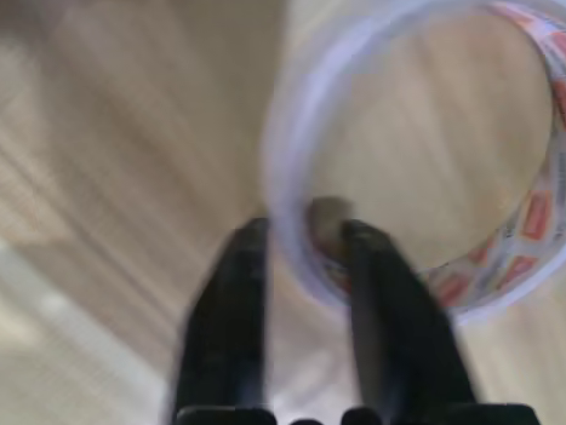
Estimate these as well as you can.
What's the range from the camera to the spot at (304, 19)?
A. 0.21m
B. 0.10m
B
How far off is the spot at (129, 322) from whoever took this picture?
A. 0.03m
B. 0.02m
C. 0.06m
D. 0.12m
D
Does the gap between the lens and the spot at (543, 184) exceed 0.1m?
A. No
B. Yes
B
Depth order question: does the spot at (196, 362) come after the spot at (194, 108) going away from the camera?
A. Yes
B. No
B
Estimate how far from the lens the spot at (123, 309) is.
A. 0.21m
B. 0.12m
B
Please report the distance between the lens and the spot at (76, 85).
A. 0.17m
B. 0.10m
B
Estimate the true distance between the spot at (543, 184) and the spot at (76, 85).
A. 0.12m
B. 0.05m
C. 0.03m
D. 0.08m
A
